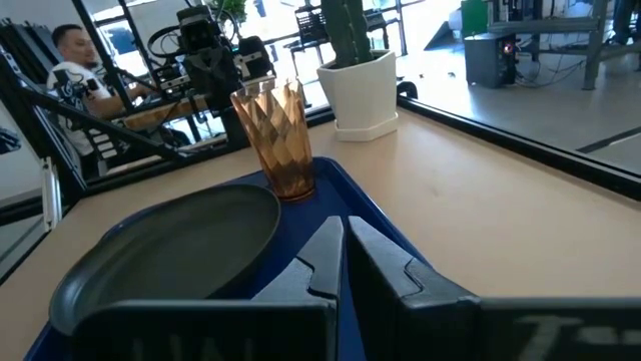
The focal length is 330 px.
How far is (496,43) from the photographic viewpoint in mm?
3502

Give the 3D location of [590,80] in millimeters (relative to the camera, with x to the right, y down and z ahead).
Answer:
(2520, -932, 2997)

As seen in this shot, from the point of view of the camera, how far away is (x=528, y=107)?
2982mm

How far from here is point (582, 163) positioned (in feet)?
1.17

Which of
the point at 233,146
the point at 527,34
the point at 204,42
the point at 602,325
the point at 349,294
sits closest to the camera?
the point at 602,325

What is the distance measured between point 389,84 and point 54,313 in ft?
1.84

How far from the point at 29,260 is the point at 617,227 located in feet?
2.52

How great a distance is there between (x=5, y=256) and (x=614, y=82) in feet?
13.84

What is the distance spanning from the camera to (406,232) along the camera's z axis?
1.162ft

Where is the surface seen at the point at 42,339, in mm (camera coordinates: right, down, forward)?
(-250, 143, 289)

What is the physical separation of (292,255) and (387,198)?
0.15 meters

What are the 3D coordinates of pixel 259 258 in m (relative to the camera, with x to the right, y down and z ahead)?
(-0.057, 0.073, 0.304)

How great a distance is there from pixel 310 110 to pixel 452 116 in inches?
15.06

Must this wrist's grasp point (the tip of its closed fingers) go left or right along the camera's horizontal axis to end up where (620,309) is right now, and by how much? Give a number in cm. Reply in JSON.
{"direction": "right", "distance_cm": 2.3}

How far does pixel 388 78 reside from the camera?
590 mm

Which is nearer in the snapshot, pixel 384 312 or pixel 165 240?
pixel 384 312

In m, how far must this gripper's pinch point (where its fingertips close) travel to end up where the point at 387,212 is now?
0.30

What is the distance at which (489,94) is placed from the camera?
3.51 meters

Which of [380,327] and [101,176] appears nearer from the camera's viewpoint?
[380,327]

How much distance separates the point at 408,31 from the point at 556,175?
5312mm

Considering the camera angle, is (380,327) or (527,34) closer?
(380,327)

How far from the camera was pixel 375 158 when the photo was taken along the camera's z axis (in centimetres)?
54.0

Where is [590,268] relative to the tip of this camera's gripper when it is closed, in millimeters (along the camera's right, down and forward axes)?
(206, 52, 148)

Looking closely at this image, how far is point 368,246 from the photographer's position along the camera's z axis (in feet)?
0.27

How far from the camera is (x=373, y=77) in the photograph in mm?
569

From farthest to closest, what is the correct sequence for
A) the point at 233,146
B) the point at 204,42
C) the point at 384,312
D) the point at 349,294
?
the point at 233,146
the point at 204,42
the point at 349,294
the point at 384,312

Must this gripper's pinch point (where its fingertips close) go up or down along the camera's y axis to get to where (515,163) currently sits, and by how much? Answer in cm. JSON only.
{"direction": "up", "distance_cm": 4.0}
